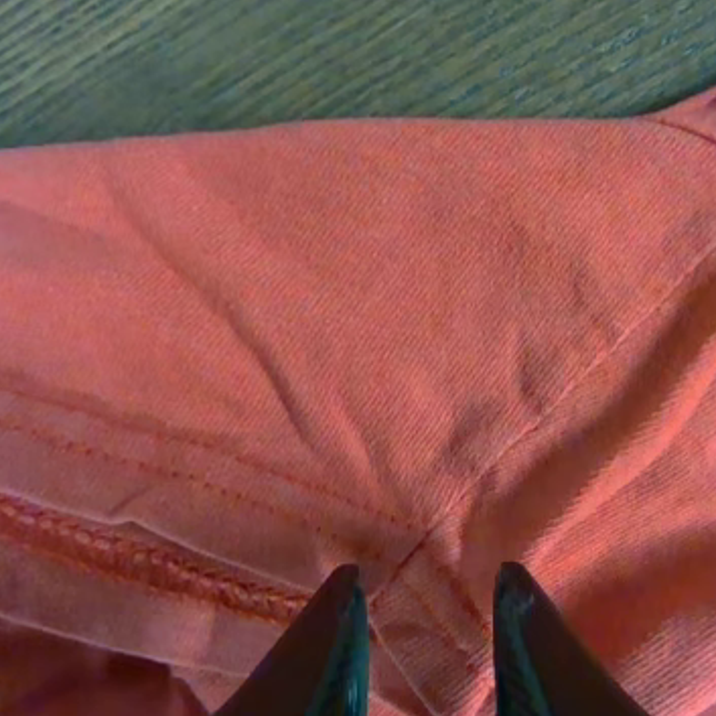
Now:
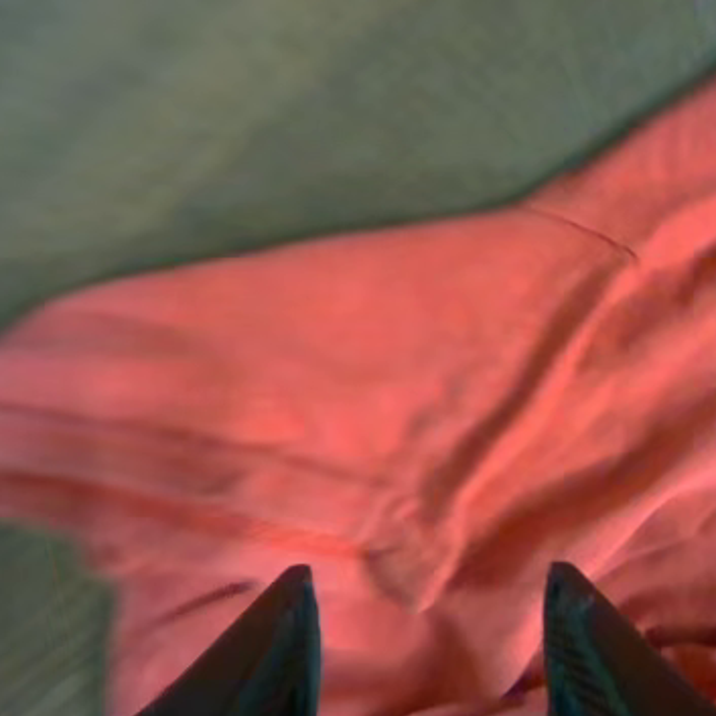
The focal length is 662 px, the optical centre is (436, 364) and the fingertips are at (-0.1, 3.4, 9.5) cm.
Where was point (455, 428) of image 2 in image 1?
[529, 438]
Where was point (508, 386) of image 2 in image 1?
[618, 380]
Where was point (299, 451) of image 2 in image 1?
[269, 450]
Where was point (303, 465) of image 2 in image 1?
[273, 474]
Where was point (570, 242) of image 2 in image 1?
out of view
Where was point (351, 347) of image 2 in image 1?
[382, 299]
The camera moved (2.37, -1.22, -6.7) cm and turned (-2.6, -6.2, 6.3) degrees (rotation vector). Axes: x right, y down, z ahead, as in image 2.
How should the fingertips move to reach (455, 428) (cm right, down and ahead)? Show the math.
Match in image 1: (529, 438)
Lens distortion: small
Corrected for the turn = (529, 438) rotated by (2.6, 6.2, -6.3) degrees = (609, 394)
Parallax in x = 609 − 455 = 154 px
Pixels from centre = 609 − 436 = 173 px
Depth = (focal length × move right − pixels from centre × move ahead) / parallax = (662 × 2.37 − 173 × (-6.7)) / 154 = (1568.94 − (-1159.1)) / 154 = 2728.04 / 154 = 17.7 cm
Right of the camera = (x − centre x) × depth / focal length = (455 − 436) × 17.7 / 662 = 0.5 cm
Down from the camera = (y − centre y) × depth / focal length = (428 − 364) × 17.7 / 662 = 1.7 cm
Offset = (right, down, depth) − fingertips = (0.5, 1.7, 17.7) − (-0.1, 3.4, 9.5) = (0.6, -1.7, 8.2) cm
Is that point where the fingertips would close? no
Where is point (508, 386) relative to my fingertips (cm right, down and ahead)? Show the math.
Match in image 1: (618, 380)
Lens distortion: small
Corrected for the turn = (618, 380) rotated by (2.6, 6.2, -6.3) degrees = (697, 325)
Parallax in x = 697 − 508 = 189 px
Pixels from centre = 697 − 436 = 261 px
Depth = (focal length × move right − pixels from centre × move ahead) / parallax = (662 × 2.37 − 261 × (-6.7)) / 189 = (1568.94 − (-1748.7)) / 189 = 3317.64 / 189 = 17.6 cm
Right of the camera = (x − centre x) × depth / focal length = (508 − 436) × 17.6 / 662 = 1.9 cm
Down from the camera = (y − centre y) × depth / focal length = (386 − 364) × 17.6 / 662 = 0.6 cm
Offset = (right, down, depth) − fingertips = (1.9, 0.6, 17.6) − (-0.1, 3.4, 9.5) = (2.0, -2.8, 8.1) cm
Is that point where the fingertips would close? no
